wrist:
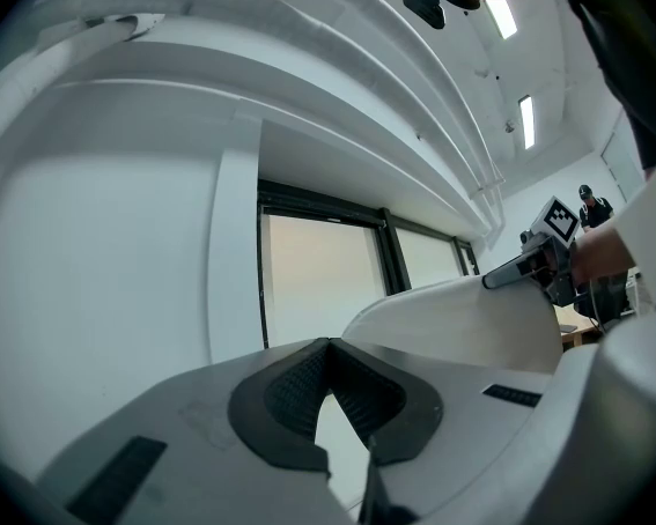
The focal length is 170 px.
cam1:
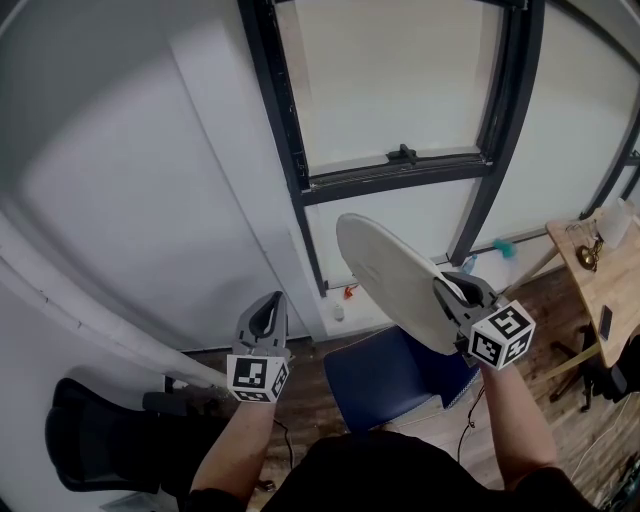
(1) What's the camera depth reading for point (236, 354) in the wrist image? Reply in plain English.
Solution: Depth: 25.0 cm.
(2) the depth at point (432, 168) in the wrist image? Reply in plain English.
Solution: Depth: 104.8 cm.
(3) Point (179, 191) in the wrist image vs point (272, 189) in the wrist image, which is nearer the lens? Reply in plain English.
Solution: Should be point (179, 191) in the wrist image.
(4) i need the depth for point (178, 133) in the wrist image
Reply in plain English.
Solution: 28.3 cm or so.
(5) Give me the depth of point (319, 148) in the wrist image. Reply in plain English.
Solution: Approximately 59.9 cm.
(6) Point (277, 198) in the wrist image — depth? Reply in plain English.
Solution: About 70.4 cm.
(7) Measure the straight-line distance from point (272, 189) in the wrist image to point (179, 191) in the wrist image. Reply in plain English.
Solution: They're about 48.8 cm apart.
